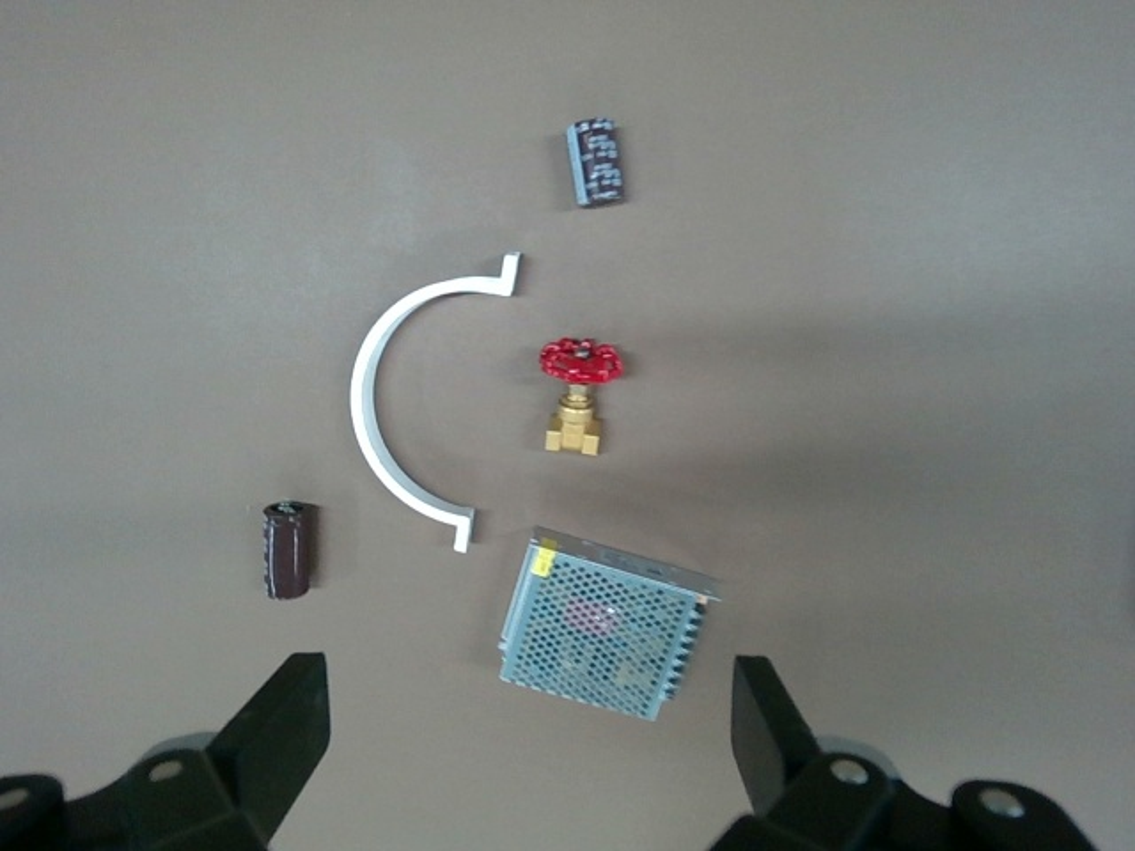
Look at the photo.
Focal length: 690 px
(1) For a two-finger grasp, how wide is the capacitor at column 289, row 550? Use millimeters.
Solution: 32 millimeters.
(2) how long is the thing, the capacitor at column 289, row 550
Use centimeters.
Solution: 6.7 centimeters.
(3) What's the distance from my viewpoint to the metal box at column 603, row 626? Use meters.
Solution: 0.459 meters.
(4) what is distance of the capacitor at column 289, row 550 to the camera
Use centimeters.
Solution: 46.5 centimeters.
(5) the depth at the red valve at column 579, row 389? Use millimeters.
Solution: 435 millimeters.
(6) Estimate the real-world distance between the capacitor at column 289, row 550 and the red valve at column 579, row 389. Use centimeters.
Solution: 22.5 centimeters.
